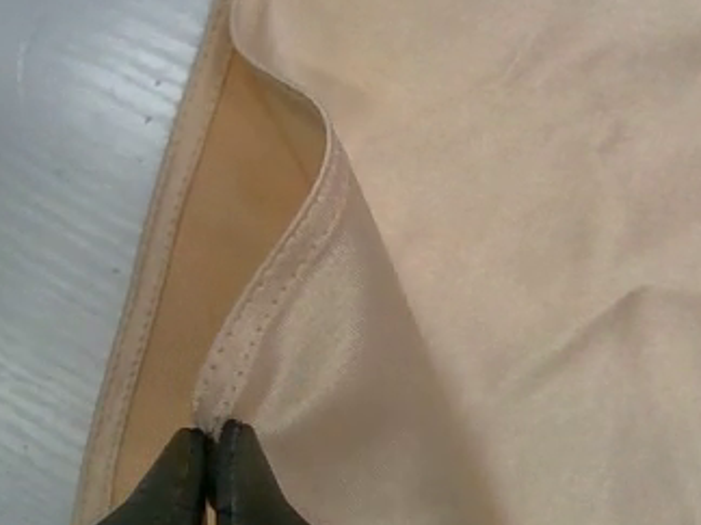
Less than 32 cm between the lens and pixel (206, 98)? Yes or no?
yes
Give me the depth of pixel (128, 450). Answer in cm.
19.2 cm
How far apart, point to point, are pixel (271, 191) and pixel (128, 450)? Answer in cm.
6.8 cm
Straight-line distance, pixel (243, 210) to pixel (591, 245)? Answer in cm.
7.9 cm
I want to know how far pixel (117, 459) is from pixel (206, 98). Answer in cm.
8.5 cm
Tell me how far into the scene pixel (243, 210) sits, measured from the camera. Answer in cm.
19.3 cm
